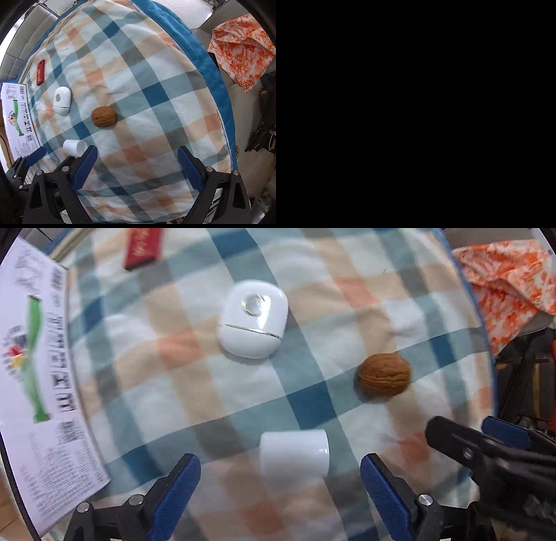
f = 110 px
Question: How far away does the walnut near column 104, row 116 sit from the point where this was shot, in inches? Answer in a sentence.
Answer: Relative to the camera, the walnut near column 104, row 116 sits at a depth of 6.4 inches.

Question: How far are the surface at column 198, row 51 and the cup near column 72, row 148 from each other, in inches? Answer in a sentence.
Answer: The actual distance between the surface at column 198, row 51 and the cup near column 72, row 148 is close to 11.0 inches.

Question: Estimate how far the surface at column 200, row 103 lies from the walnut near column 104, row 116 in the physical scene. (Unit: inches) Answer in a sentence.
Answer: The surface at column 200, row 103 lies at a distance from the walnut near column 104, row 116 of about 6.2 inches.

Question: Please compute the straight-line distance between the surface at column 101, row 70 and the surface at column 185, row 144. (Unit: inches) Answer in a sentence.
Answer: The direct distance between the surface at column 101, row 70 and the surface at column 185, row 144 works out to 7.5 inches.

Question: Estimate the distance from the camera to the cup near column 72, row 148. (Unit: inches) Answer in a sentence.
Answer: The z-distance from the camera to the cup near column 72, row 148 is 6.4 inches.

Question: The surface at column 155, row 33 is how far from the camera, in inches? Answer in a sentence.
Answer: Along the camera's viewing axis, the surface at column 155, row 33 is 5.3 inches out.

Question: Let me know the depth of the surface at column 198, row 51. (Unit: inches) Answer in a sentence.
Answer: Relative to the camera, the surface at column 198, row 51 sits at a depth of 5.3 inches.

